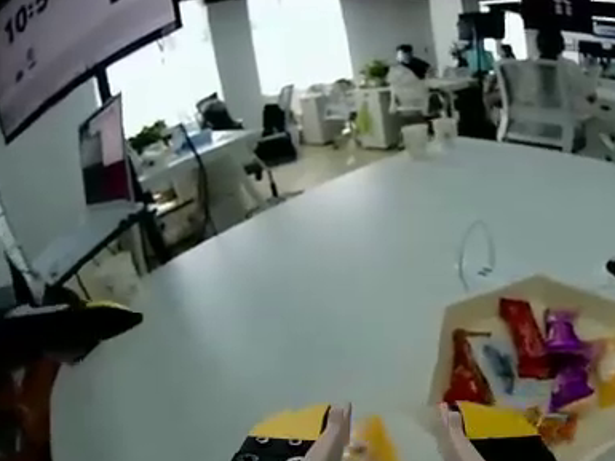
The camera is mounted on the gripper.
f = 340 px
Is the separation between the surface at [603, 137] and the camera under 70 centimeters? no
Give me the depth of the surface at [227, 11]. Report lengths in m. 4.059 meters
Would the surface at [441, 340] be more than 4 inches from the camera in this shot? yes
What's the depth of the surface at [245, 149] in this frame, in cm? 219.7 centimeters
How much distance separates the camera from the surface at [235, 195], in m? 2.541 meters
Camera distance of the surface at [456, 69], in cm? 362.2 centimeters
